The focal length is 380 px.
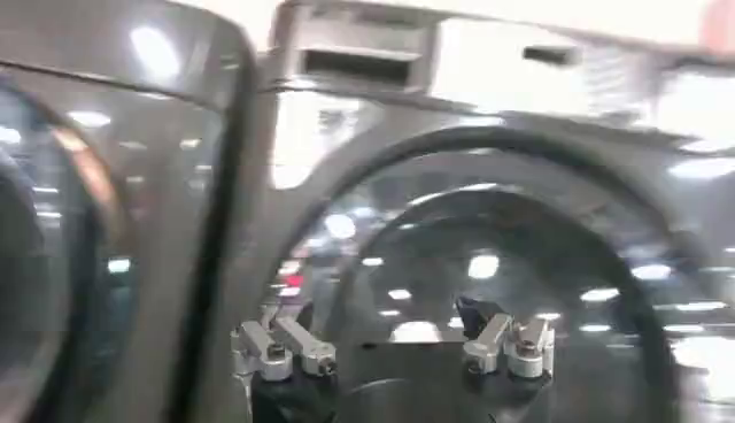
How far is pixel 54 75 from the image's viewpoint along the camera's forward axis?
48.4 cm

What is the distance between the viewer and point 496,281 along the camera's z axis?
0.490 meters

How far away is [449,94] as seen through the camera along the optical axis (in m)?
0.487

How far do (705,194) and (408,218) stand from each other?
373mm

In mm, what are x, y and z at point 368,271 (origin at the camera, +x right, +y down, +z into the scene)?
(-5, 67, 481)

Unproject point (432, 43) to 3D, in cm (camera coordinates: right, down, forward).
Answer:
(7.9, -23.1, 49.9)

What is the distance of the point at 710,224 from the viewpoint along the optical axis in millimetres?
463

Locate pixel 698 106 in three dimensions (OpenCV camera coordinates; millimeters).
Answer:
(427, -147, 491)

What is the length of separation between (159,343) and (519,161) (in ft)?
1.687

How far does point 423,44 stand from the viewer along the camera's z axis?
0.499 meters

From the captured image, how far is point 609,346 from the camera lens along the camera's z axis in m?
0.477

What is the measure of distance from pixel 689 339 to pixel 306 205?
49.0 cm

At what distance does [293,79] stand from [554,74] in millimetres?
343

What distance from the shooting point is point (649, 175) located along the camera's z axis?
1.534 feet

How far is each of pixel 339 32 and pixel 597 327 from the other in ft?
1.675

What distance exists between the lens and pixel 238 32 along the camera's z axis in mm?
545

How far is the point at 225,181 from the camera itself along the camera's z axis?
0.538m

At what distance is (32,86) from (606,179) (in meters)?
0.735
